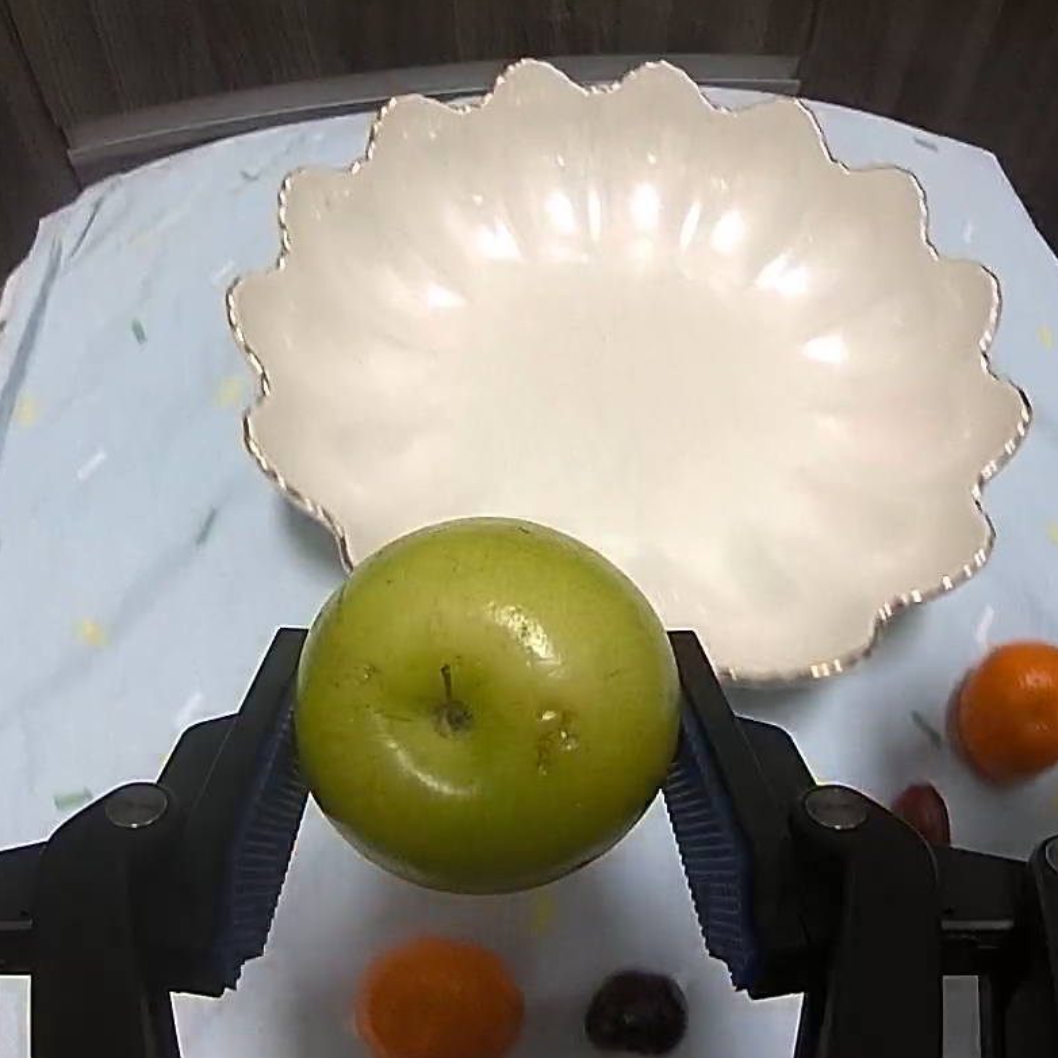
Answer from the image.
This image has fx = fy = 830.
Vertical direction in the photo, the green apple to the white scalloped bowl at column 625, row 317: up.
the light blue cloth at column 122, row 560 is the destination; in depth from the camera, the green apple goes farther
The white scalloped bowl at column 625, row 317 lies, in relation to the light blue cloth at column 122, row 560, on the right side of it in the image.
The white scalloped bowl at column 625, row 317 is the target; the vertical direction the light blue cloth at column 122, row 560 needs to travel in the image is up.
